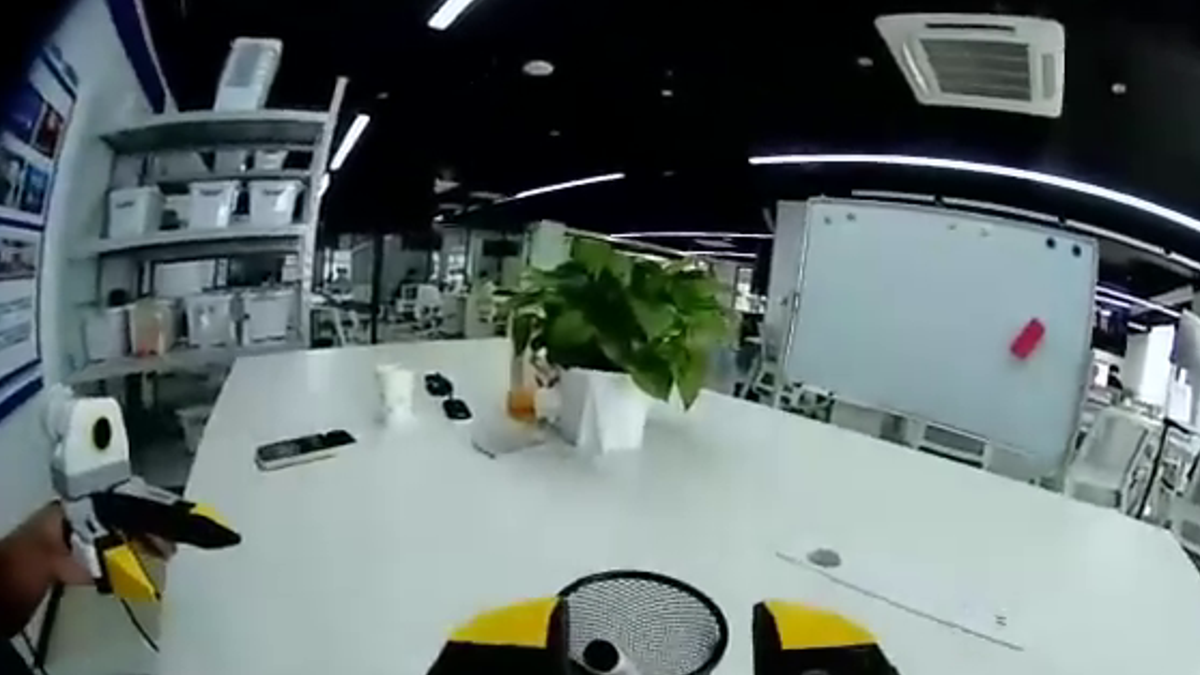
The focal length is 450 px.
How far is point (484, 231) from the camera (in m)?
5.220
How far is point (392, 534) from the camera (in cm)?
39.6
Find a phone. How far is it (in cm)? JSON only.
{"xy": [317, 446], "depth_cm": 54.7}
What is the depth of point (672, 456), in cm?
71.7
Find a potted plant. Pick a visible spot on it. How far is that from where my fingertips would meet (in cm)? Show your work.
Where the fingertips would meet: pixel (679, 585), depth ≈ 12.8 cm
Potted plant: pixel (633, 327), depth ≈ 61.4 cm
Ahead = object depth − fingertip depth = 61.4 − 12.8 = 48.6 cm
Right of the fingertips ≈ -2.2 cm
Down from the fingertips ≈ -15.6 cm
Total distance = √(ahead² + right² + down²) = √(48.6² + (-2.2)² + (-15.6)²) = 51.1 cm
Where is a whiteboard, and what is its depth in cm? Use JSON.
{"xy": [919, 295], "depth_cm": 103.6}
